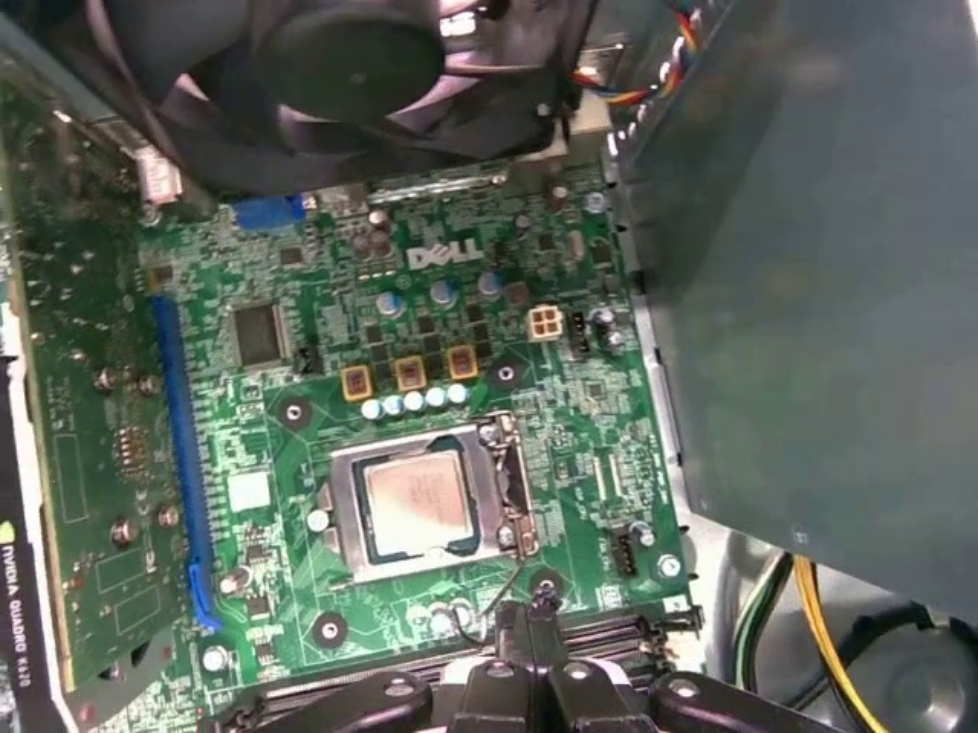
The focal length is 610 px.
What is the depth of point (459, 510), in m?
0.204
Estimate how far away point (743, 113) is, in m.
0.140
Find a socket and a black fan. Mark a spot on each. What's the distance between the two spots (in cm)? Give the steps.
Socket: at (424, 509), depth ≈ 20.4 cm
Black fan: at (353, 69), depth ≈ 11.8 cm
Gap across the image ≈ 10.5 cm
Depth gap = 20.4 - 11.8 = 8.6 cm
Distance = √(gap across the image² + depth gap²) = √(10.5² + 8.6²) = 13.6 cm
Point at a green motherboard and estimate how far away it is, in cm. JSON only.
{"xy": [323, 443], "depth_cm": 21.0}
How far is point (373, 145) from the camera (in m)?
0.163
